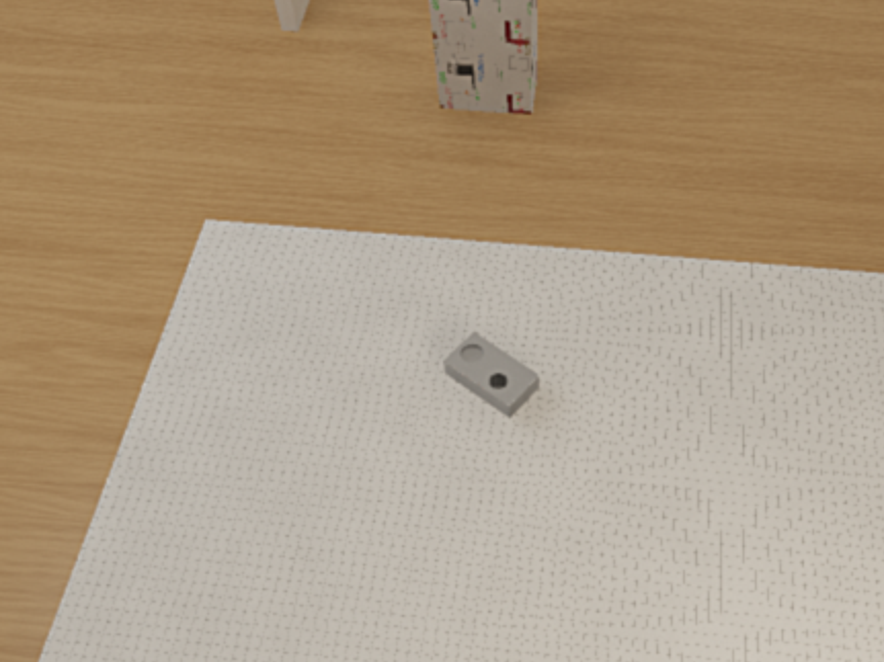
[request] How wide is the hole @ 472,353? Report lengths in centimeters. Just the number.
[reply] 2.3
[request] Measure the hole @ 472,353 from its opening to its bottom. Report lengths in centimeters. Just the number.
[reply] 0.6
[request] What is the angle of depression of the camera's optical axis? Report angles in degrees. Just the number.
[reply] 54
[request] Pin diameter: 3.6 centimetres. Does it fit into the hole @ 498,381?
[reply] No.
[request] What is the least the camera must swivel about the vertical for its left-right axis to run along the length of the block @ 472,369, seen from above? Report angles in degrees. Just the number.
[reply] 42
